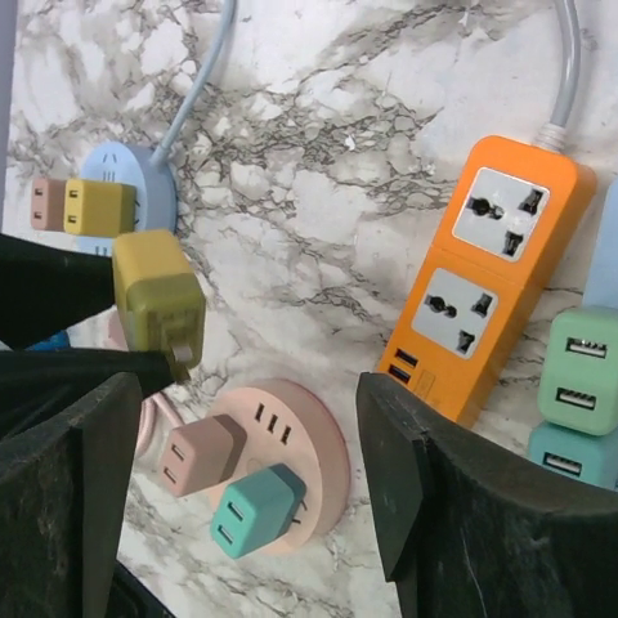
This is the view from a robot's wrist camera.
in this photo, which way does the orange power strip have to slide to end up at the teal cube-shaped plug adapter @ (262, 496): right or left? Left.
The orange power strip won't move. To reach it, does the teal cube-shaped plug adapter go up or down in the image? Up.
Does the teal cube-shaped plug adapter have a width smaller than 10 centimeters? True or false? True.
